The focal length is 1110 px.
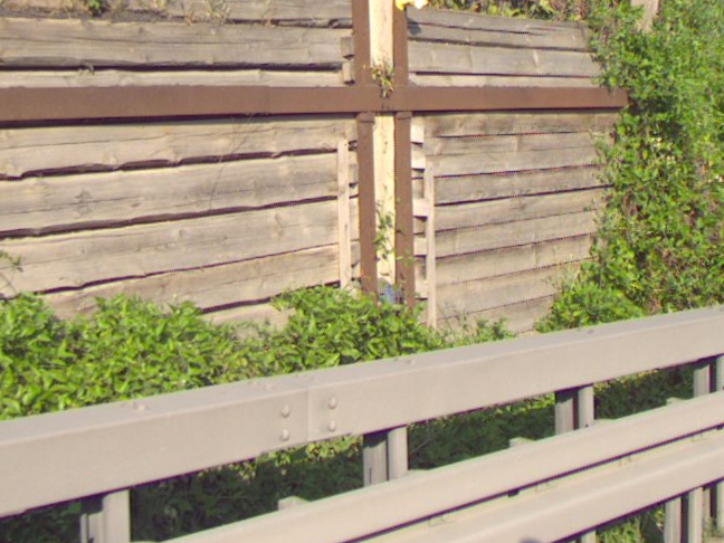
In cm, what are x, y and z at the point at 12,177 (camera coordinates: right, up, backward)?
(-112, 29, -346)

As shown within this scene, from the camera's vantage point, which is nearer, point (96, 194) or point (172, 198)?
point (96, 194)

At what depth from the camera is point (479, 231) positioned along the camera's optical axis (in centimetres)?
537

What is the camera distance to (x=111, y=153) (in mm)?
3711

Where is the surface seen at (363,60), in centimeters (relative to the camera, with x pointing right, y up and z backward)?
(0, 85, -464)

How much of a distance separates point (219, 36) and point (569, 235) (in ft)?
8.49

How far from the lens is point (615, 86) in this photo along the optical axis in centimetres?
616

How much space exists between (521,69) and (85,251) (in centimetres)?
275

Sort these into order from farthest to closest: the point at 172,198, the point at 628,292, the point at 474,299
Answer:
the point at 628,292
the point at 474,299
the point at 172,198

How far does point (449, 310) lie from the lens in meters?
5.20

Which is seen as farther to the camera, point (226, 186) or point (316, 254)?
point (316, 254)

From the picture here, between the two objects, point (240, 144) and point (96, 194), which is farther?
point (240, 144)

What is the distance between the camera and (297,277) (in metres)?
4.44

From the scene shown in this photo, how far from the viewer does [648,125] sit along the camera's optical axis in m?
6.43

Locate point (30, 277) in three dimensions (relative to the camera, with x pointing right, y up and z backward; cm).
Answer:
(-107, -2, -351)

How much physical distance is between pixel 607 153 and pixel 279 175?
8.30ft

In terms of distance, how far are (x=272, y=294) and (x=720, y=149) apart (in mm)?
3053

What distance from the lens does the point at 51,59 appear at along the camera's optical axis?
3.54m

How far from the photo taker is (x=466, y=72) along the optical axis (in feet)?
17.1

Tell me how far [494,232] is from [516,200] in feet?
0.76

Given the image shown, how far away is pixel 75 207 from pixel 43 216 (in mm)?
128

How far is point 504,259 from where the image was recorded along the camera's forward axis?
555cm

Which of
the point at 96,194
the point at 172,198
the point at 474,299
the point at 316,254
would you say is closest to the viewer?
the point at 96,194
